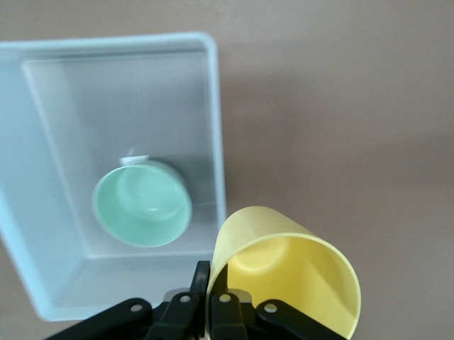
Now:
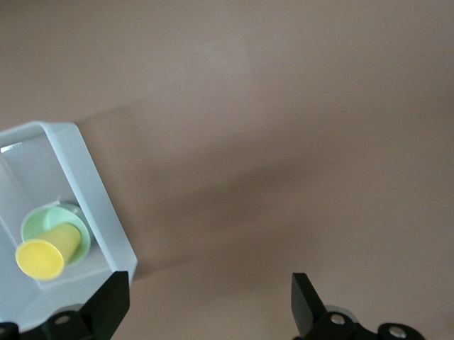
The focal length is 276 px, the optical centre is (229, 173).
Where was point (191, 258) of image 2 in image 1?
hidden
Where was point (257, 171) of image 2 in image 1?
[413, 183]
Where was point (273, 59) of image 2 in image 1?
out of view
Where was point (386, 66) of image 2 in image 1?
out of view
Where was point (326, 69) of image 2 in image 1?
out of view
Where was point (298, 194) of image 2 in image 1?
[444, 220]
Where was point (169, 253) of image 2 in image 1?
hidden
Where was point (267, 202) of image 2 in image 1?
[403, 220]
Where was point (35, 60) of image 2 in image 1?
out of view
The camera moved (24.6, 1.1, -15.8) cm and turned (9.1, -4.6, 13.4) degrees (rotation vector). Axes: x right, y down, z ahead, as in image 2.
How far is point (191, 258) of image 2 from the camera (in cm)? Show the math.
In image 1: hidden, so can't triangulate
Depth ≈ 57.9 cm
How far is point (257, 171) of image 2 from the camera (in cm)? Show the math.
In image 1: (413, 183)
Lens distortion: small
Without the rotation = (413, 183) rotated by (-9.1, 4.6, -13.4) degrees = (450, 180)
Disparity in x = 450 − 257 = 193 px
Pixels from centre = 450 − 229 = 221 px
Depth = (focal length × move right − pixels from centre × move ahead) ÷ disparity = (276 × 24.6 − 221 × (-15.8)) ÷ 193 = (6789.6 − (-3491.8)) ÷ 193 = 10281.4 ÷ 193 = 53.3 cm
